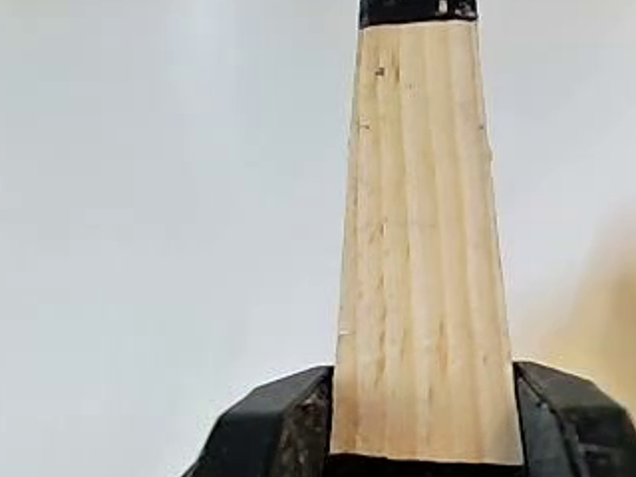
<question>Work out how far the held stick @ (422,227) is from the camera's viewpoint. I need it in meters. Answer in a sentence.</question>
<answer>The distance from the camera to the held stick @ (422,227) is 0.111 metres.</answer>
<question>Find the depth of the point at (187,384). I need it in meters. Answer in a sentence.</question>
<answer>Looking through the camera, the point at (187,384) is about 0.200 metres away.</answer>
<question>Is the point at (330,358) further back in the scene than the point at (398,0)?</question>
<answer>Yep</answer>
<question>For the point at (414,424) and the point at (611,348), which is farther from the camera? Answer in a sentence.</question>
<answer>Of the point at (414,424) and the point at (611,348), the camera is farther from the point at (611,348).</answer>
